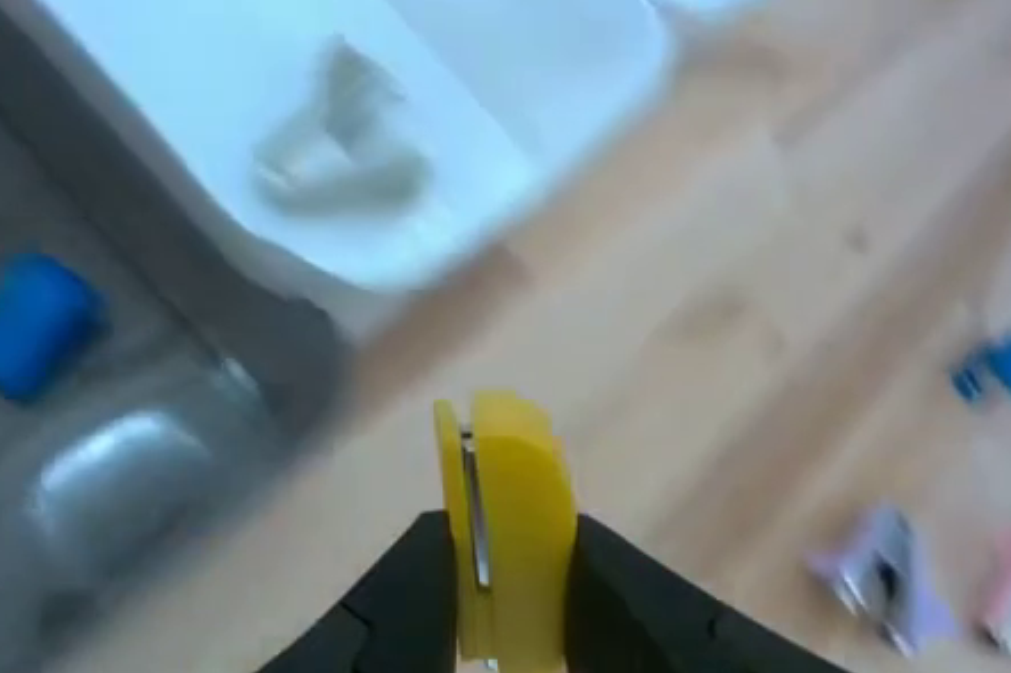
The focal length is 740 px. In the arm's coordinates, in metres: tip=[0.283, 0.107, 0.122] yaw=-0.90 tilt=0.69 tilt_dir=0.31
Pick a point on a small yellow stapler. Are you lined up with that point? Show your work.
Small yellow stapler: at (503, 534)
Going straight down, the gripper lands at: (362, 593)
Offset right in the image ≈ -0.008 m (measured parallel to the ground, though from here the point appears right of the landing spot)
Offset up in the image ≈ 0.000 m
Image right, in the arm's axes = (cos(yaw), sin(yaw)) = (cos(-0.90), sin(-0.90)) = (0.622, -0.783)
Image up, in the arm's axes = (-sin(yaw), cos(yaw)) = (0.783, 0.622)
Move = offset right * image right + offset up * image up = -0.008 * (0.622, -0.783) + 0.000 * (0.783, 0.622) = (-0.005, 0.006) m
Goal = tip + move = (0.283, 0.107) + (-0.005, 0.006) = (0.278, 0.113) m
Length of the move = sqrt((-0.005)^2 + 0.006^2) = 0.008 m
Lined up (within 0.02 m)? 0.008 < 0.02, so yes
